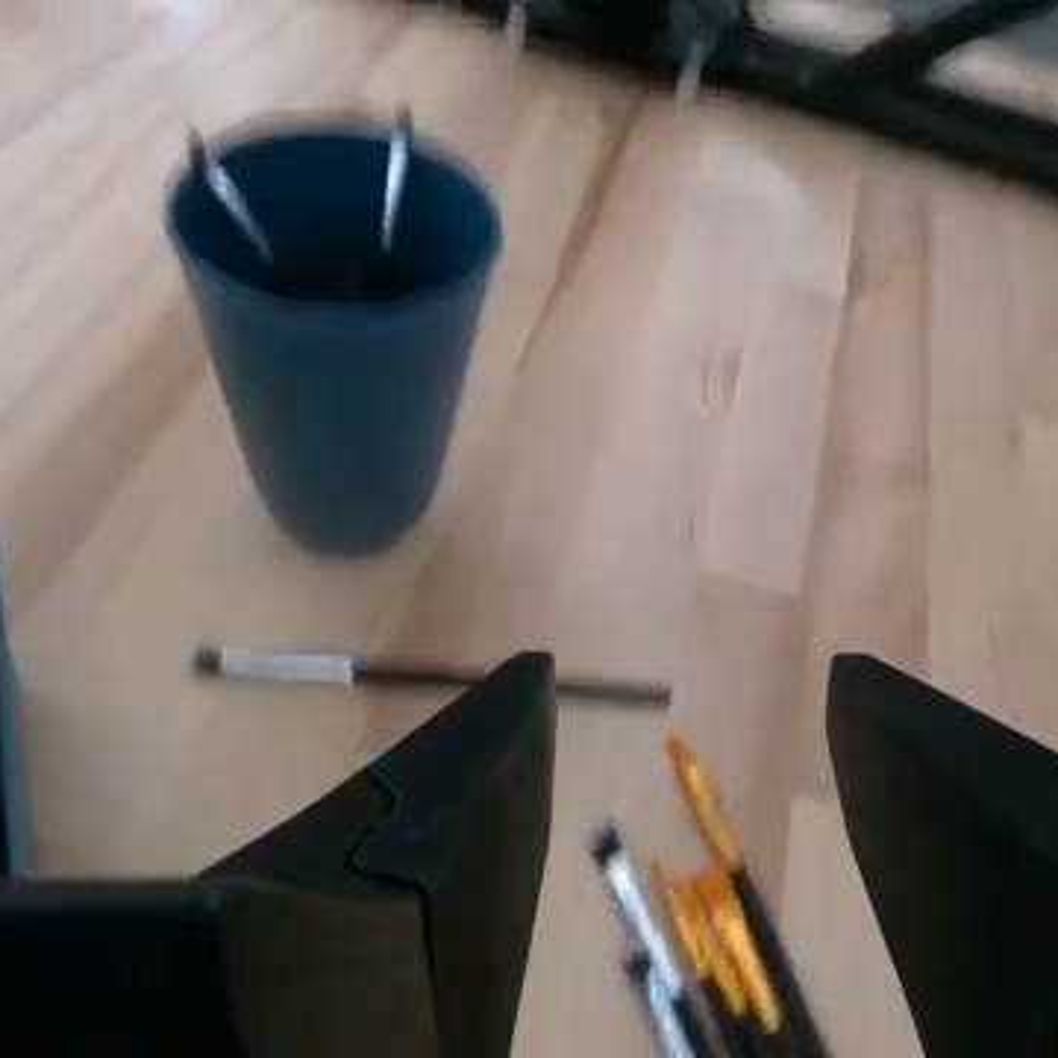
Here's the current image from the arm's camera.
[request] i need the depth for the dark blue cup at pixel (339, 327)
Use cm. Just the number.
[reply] 24.5
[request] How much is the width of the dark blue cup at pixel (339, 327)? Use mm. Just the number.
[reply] 80
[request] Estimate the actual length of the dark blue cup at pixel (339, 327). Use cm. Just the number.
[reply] 12.2
